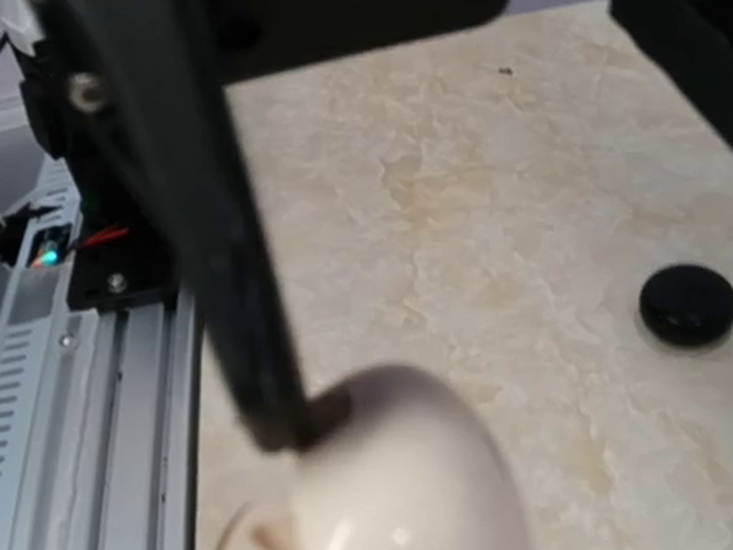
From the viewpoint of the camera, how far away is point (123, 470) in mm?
438

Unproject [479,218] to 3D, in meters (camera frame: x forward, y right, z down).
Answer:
(0.542, 0.068, -0.034)

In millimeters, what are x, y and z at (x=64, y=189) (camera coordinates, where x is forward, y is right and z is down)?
(645, -222, -63)

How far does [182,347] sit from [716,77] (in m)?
0.412

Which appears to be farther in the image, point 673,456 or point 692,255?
point 692,255

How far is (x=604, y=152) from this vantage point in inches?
22.54

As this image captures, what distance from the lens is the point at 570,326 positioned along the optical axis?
465 millimetres

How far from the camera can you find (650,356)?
441 millimetres

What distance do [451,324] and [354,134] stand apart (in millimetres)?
205

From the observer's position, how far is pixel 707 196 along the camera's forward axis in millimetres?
523

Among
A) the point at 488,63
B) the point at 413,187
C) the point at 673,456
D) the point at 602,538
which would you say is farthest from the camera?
the point at 488,63

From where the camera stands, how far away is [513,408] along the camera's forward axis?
43.2cm

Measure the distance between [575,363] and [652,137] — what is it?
0.203m

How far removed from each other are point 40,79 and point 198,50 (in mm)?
458

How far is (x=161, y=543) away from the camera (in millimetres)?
403

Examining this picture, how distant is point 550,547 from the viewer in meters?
0.373

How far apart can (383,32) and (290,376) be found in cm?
8.2

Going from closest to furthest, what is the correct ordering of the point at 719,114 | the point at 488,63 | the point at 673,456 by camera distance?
the point at 719,114 < the point at 673,456 < the point at 488,63

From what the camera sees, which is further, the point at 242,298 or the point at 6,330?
the point at 6,330

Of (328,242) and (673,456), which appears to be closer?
(673,456)

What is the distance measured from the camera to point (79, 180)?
0.562m

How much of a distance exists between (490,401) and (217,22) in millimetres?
332

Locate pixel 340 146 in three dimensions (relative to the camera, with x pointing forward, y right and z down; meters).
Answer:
(0.626, -0.018, -0.089)
